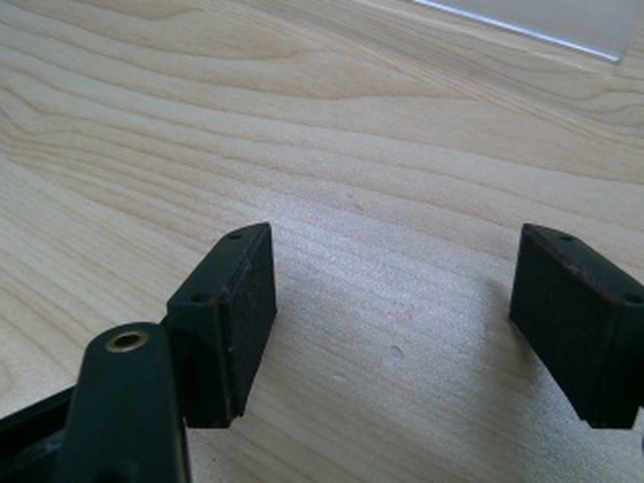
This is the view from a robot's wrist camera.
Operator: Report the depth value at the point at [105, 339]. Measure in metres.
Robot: 0.064 metres
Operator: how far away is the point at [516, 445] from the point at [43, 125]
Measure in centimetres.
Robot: 16.0 centimetres
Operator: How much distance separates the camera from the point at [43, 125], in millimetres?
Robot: 144 millimetres
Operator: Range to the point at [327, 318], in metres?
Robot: 0.105 metres
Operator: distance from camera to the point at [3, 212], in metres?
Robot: 0.128 metres
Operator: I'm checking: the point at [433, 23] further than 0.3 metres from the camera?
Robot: no
